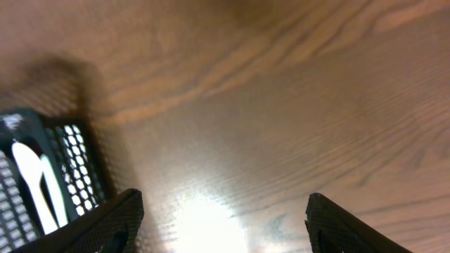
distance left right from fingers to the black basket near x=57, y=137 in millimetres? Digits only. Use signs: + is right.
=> -172
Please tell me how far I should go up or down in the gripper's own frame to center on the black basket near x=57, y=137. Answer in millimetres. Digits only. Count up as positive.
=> -37
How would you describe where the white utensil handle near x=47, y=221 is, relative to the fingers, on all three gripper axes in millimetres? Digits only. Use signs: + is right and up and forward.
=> -230, -166, 143
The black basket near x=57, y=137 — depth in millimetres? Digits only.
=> 233
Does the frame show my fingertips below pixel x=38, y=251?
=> no
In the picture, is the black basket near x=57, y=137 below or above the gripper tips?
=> above
